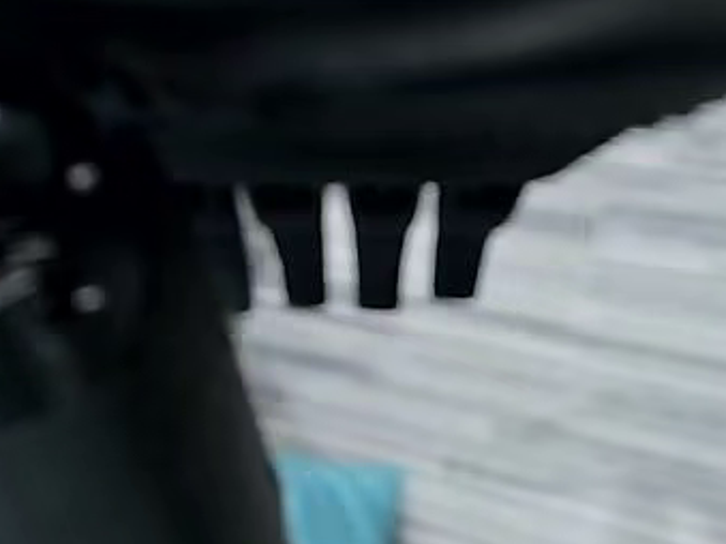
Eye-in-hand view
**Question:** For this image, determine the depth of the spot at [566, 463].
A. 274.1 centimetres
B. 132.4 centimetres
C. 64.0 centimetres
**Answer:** C.

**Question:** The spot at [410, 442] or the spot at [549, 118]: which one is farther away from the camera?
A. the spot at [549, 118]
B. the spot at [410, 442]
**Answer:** B.

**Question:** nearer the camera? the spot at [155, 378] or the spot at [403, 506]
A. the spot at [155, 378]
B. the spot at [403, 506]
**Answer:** A.

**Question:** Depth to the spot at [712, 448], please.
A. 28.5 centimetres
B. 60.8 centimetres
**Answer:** B.

